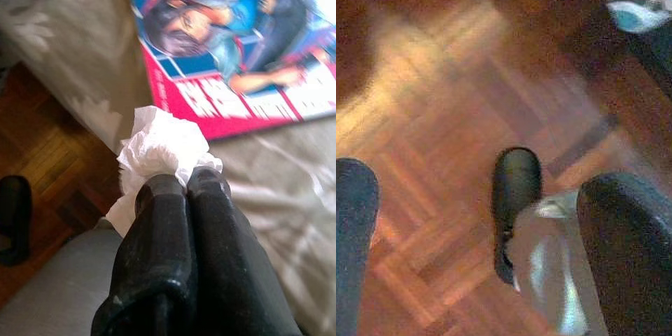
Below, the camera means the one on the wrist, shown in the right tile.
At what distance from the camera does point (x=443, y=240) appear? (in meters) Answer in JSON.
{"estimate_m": 0.662}

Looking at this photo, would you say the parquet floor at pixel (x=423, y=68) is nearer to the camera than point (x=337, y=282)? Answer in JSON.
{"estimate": false}

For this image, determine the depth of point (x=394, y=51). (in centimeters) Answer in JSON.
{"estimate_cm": 62.8}

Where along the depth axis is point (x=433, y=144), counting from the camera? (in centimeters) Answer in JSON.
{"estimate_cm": 64.9}

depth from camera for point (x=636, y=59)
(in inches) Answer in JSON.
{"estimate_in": 26.0}

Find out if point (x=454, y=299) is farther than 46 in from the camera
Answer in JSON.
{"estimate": false}

